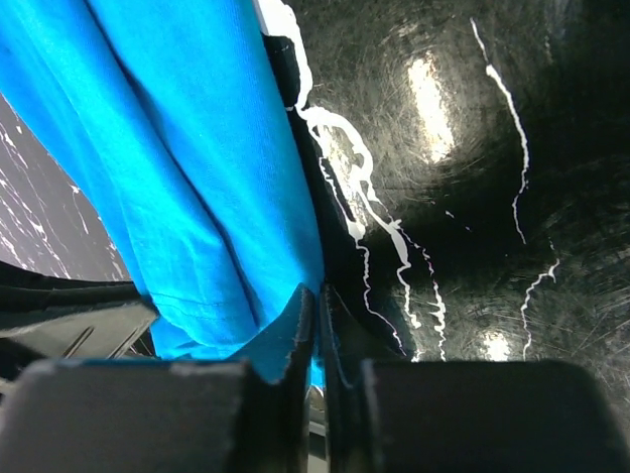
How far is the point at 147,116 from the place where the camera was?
0.506 ft

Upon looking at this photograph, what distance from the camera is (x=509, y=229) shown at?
10.0 centimetres

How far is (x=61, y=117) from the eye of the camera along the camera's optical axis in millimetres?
203

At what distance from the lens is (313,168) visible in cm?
13.0

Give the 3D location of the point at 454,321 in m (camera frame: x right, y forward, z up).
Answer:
(0.045, 0.125, -0.027)

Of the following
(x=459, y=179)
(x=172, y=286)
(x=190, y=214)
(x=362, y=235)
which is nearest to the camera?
(x=459, y=179)

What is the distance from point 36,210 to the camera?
0.324 meters

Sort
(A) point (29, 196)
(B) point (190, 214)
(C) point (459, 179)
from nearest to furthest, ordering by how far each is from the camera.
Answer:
(C) point (459, 179), (B) point (190, 214), (A) point (29, 196)

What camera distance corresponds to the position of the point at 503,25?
0.081 m

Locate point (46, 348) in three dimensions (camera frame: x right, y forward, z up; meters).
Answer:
(-0.156, 0.228, -0.065)

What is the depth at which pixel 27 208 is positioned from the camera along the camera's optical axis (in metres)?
0.336

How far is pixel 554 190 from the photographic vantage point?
0.295 ft

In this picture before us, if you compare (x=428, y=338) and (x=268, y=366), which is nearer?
(x=268, y=366)

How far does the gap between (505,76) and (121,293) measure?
0.753 feet

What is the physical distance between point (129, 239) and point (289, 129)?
0.124m

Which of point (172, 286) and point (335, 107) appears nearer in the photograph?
point (335, 107)

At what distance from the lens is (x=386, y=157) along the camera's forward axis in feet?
0.368

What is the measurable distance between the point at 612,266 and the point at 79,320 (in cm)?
24.6

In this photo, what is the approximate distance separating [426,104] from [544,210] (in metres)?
0.038

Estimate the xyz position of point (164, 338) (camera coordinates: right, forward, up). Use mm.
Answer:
(-91, 239, -62)

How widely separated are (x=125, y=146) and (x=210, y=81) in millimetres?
59

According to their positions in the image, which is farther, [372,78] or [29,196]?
[29,196]

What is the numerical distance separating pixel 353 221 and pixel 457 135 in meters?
0.045
